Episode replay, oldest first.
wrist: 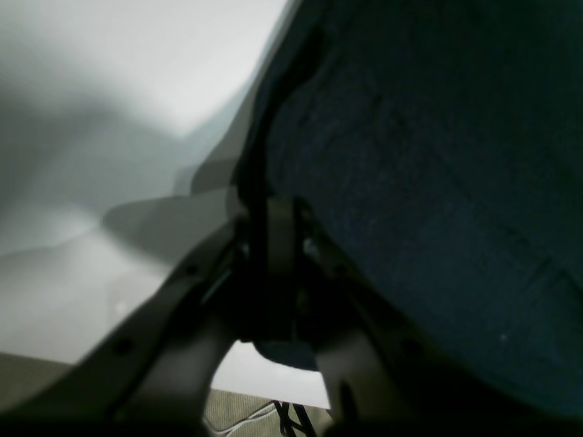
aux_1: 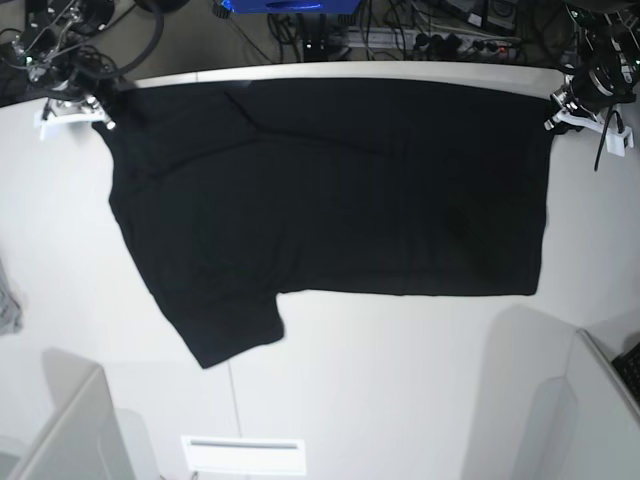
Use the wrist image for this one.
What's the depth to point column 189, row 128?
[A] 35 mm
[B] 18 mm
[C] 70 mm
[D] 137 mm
[D]
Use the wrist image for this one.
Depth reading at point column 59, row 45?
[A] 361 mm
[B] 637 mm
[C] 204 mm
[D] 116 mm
[D]
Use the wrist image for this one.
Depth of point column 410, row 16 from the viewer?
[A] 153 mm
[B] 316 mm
[A]
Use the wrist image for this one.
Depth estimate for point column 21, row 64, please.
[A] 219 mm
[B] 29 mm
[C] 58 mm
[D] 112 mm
[D]
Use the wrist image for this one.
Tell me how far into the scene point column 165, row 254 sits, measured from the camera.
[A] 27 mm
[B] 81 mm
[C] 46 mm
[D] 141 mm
[D]
